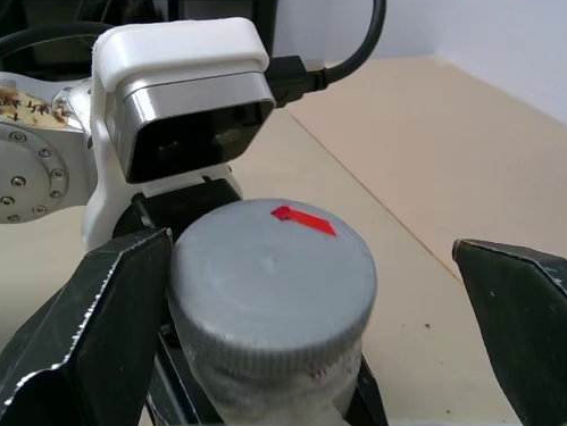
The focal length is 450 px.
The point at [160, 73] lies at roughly 11 centimeters from the camera.
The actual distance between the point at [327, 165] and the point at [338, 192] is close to 5 centimeters.
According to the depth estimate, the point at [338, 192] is 45 centimeters from the camera.
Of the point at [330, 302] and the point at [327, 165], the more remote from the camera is the point at [327, 165].
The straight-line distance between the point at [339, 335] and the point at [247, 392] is 2 centimeters.
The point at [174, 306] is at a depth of 10 centimeters.
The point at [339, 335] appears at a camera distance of 9 centimeters.
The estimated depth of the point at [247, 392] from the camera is 9 centimeters.
